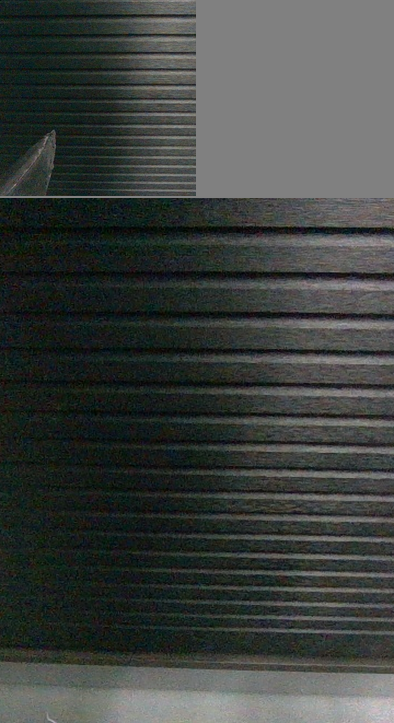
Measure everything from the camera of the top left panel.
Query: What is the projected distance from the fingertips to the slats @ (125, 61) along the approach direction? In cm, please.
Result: roughly 20 cm
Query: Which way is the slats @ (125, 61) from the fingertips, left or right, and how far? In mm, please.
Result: left 10 mm
